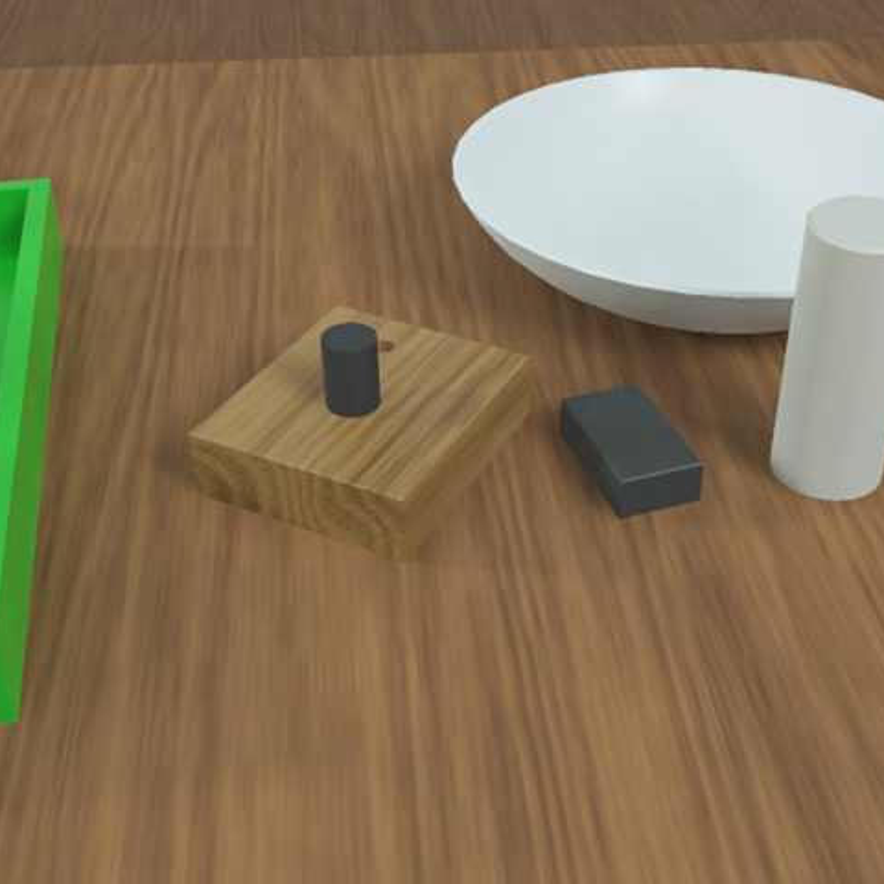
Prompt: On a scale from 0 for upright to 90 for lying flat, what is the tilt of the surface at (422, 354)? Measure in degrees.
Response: 90

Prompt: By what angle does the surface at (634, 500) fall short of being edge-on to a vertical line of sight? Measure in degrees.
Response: 0

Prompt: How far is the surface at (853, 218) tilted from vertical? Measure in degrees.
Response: 90

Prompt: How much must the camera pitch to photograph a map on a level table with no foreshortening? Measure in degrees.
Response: 54

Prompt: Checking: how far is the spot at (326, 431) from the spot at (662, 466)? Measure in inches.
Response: 3

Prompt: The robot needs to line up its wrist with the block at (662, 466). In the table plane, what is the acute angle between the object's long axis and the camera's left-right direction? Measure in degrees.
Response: 72

